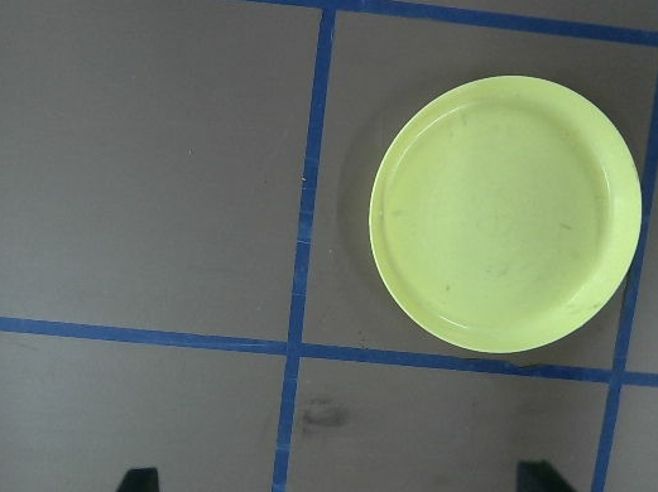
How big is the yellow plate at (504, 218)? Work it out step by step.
Physical size ≈ 18.3 cm
Edge pixels: (406, 313), (604, 116)
Size in the image = sqrt((604 - 406)^2 + (313 - 116)^2) = 279 px
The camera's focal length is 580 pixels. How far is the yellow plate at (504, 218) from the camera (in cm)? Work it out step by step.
Depth = focal length * physical size / size in the image = 580 * 18.3 / 279 = 38.0 cm
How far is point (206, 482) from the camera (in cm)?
42.2
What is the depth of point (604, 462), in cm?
43.0
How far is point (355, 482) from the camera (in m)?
0.426
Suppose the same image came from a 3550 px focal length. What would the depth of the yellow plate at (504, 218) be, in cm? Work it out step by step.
Depth = focal length * physical size / size in the image = 3550 * 18.3 / 279 = 232.8 cm
